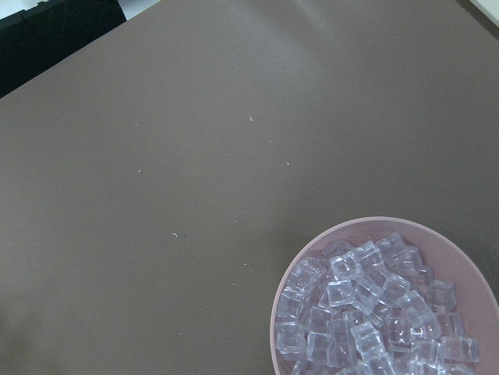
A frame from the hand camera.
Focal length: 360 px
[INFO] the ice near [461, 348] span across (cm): 2.0
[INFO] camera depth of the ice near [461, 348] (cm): 33.3
